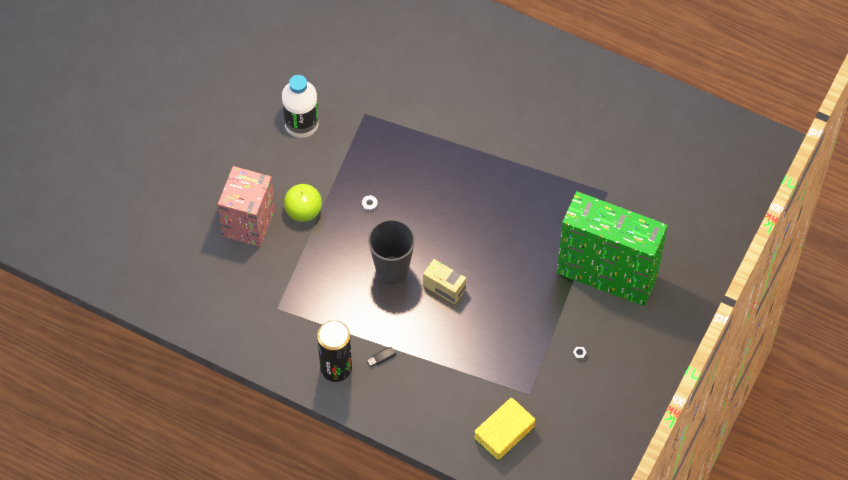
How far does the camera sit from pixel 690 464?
414.5 centimetres

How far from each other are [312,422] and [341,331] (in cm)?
103.2

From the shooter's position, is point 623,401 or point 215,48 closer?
point 623,401

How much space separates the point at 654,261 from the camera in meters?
3.829

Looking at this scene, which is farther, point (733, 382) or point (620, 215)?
point (733, 382)

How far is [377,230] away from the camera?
154.01 inches

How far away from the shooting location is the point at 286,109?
4.043 metres

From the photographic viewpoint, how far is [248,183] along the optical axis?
3.934 metres

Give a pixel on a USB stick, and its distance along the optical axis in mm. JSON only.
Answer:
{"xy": [382, 356], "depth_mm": 3904}

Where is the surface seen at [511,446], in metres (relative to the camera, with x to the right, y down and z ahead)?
(0.143, 0.337, 3.820)

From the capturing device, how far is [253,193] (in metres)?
3.925

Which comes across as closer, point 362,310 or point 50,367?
point 362,310

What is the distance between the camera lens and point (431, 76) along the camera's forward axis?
4.169 metres

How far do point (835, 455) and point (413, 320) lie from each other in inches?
47.92

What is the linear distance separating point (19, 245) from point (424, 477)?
110.7cm

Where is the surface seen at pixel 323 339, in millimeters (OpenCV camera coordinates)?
(-162, 160, 3779)

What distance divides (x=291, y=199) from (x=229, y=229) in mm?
117

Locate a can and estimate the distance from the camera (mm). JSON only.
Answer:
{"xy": [334, 351], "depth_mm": 3780}

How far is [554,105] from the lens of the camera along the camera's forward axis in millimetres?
4141
